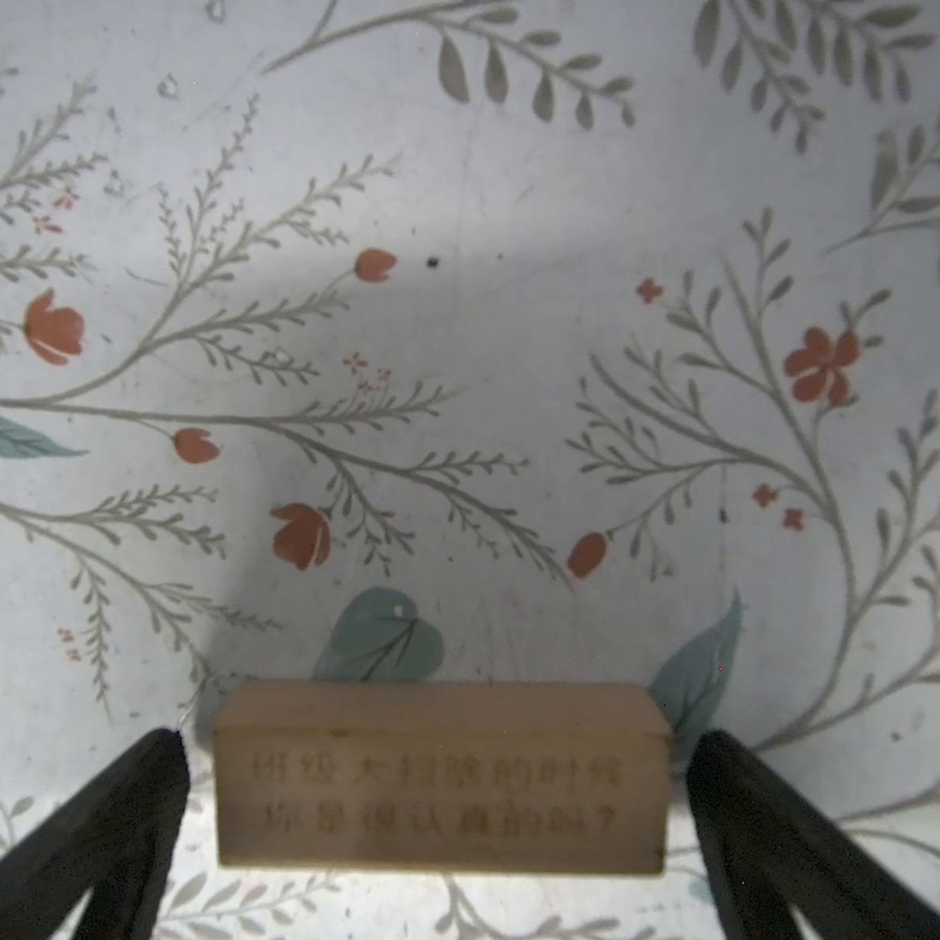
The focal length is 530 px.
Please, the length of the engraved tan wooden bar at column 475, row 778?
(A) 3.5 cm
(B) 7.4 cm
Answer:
(B)
